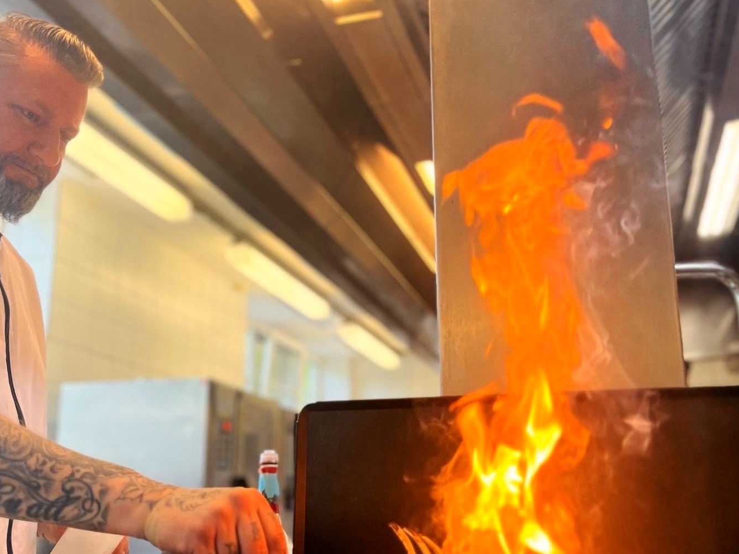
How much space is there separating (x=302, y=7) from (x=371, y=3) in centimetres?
20

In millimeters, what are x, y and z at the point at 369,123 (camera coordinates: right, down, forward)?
(-2, -538, 3010)

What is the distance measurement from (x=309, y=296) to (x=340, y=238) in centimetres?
236

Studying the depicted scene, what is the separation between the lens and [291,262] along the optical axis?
6.17 meters

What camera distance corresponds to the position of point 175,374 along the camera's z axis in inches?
226

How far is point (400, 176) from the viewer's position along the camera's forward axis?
3.36 meters

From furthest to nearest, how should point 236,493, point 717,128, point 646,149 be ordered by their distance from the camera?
point 717,128
point 646,149
point 236,493

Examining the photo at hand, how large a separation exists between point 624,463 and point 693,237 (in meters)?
3.74

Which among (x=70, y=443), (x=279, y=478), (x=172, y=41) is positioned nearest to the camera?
(x=172, y=41)

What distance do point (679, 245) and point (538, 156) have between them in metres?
3.55

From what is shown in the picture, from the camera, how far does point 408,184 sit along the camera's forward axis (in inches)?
136

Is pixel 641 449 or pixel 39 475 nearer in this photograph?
pixel 39 475

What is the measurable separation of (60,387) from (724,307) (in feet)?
14.7

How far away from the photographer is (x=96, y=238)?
16.3 feet

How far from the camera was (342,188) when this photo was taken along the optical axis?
307 cm

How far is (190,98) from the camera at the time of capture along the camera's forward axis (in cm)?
222

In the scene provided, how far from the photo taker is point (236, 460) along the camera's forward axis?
4.74 metres

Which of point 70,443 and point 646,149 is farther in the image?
point 70,443

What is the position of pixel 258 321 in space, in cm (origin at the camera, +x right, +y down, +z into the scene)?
(-104, 42, 793)

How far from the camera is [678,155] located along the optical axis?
11.9ft

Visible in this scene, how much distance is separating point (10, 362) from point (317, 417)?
1.82ft

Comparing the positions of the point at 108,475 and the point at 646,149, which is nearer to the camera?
the point at 108,475

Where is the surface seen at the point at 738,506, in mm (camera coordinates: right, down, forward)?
(559, 351, 1339)
